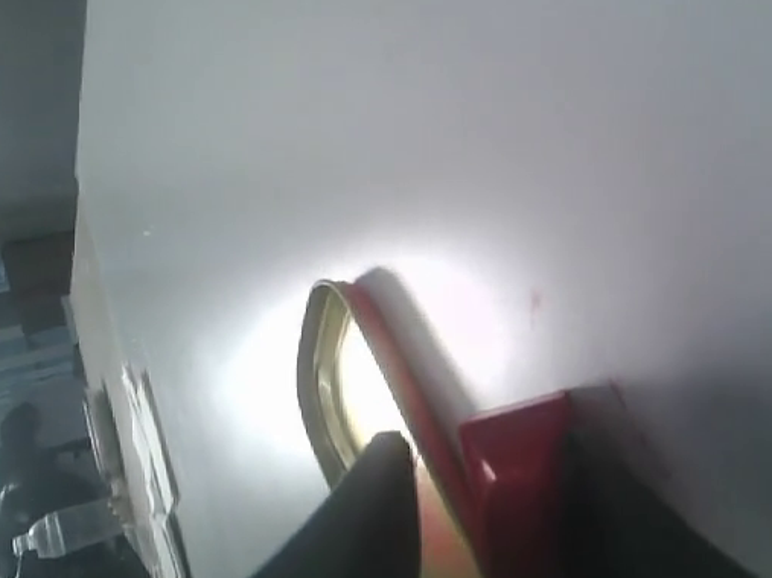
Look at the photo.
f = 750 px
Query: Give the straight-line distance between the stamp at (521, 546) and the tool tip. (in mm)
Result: It measures 18mm.
